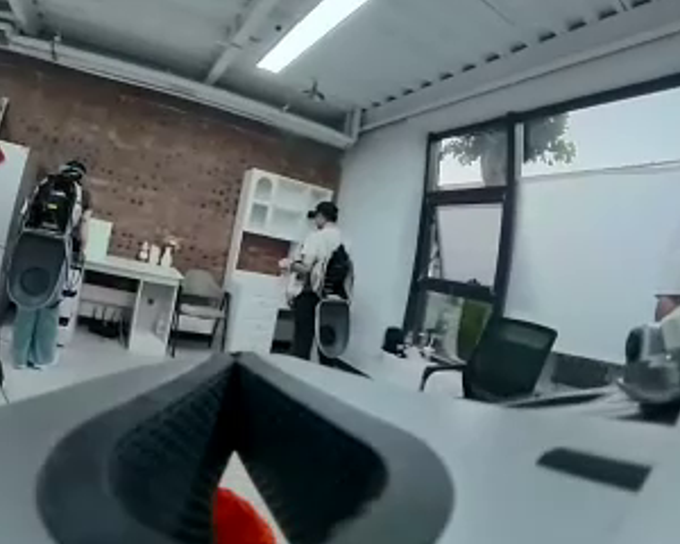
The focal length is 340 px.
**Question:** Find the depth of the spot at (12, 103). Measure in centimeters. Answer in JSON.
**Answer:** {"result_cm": 183.6}

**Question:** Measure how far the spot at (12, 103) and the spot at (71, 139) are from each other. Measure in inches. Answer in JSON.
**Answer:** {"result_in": 27.2}

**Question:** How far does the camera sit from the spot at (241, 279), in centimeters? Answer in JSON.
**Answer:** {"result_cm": 312.2}

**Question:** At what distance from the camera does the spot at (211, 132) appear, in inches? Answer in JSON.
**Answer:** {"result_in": 120.3}

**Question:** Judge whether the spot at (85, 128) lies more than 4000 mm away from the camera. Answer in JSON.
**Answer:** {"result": false}

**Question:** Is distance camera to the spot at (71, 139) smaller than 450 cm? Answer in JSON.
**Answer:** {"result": true}

